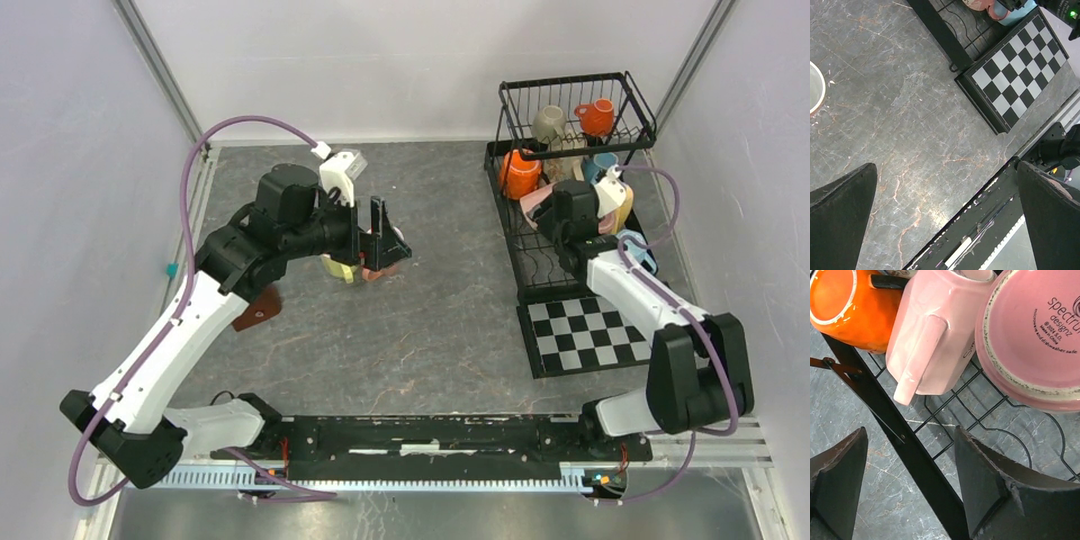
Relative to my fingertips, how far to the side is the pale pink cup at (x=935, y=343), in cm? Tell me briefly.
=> 1.9 cm right.
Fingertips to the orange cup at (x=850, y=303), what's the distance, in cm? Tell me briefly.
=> Close to 14.4 cm.
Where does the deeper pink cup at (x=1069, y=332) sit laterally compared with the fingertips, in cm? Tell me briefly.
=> About 7.4 cm right, I think.
